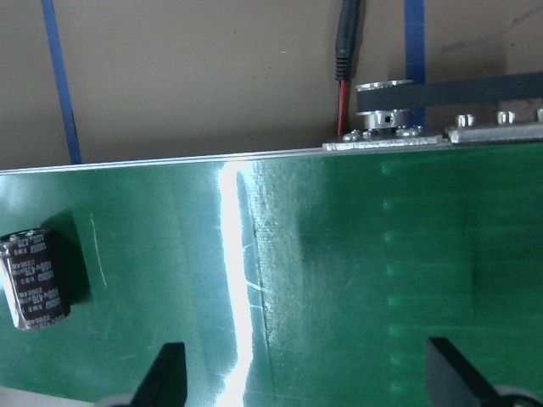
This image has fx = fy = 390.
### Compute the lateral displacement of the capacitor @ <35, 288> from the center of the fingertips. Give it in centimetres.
Left by 14.5 cm.

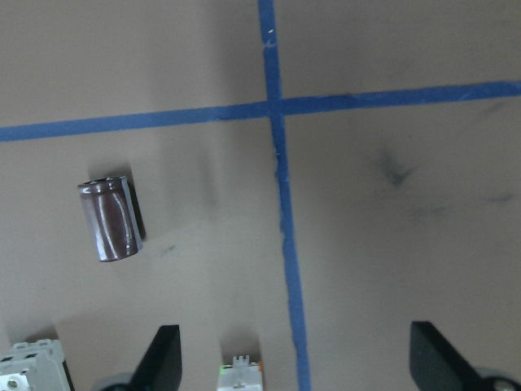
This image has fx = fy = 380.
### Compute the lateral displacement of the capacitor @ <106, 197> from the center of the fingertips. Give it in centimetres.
Left by 11.0 cm.

